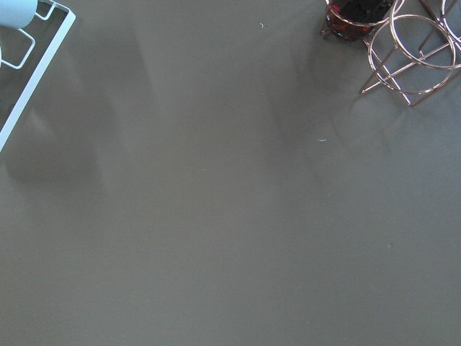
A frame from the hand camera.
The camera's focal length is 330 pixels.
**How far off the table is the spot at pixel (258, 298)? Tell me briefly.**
Its height is 0.0 cm.

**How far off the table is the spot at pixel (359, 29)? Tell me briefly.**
It's 3.2 cm up.

